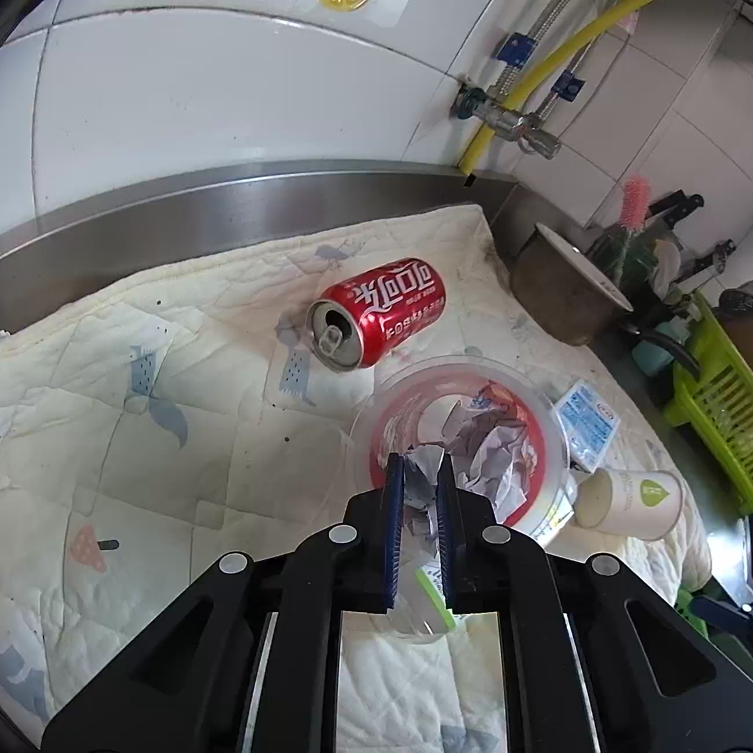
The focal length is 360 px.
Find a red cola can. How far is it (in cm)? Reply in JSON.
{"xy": [370, 312], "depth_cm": 23.1}
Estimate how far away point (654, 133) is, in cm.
38.3
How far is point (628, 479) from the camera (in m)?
0.245
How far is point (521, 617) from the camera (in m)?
0.050
